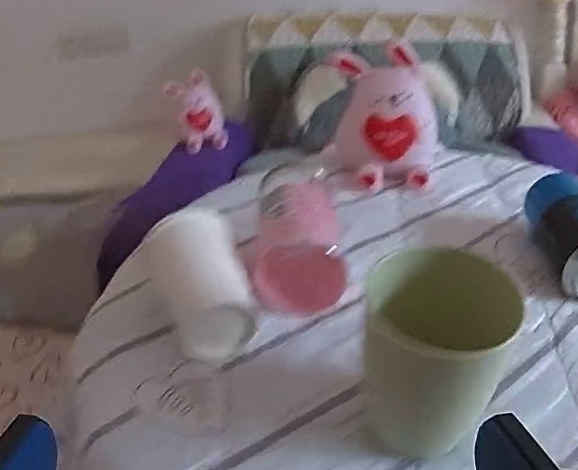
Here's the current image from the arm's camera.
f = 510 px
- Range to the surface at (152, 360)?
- 13.3 in
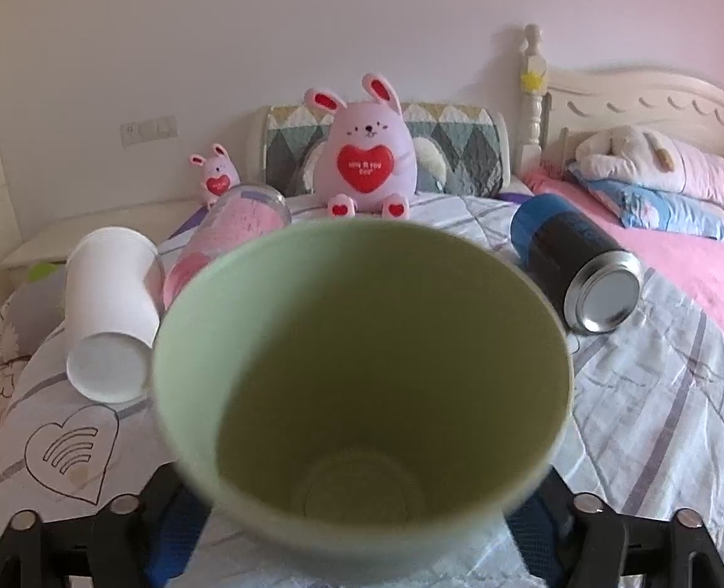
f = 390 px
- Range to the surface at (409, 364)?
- 4.4 in
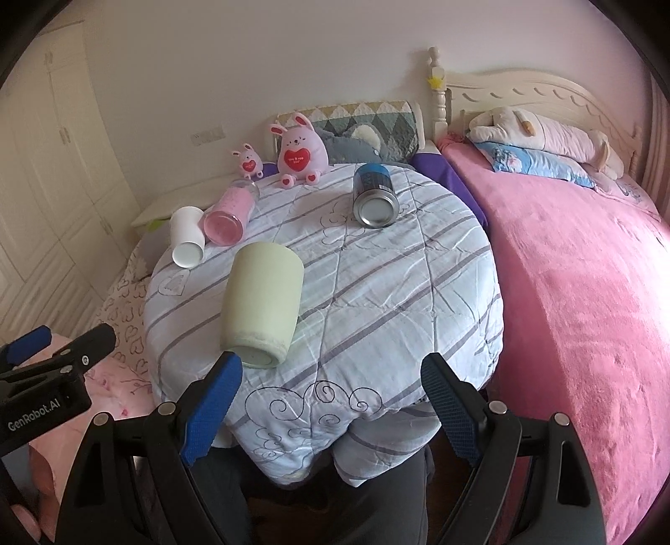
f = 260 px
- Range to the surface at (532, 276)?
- 17.5 in
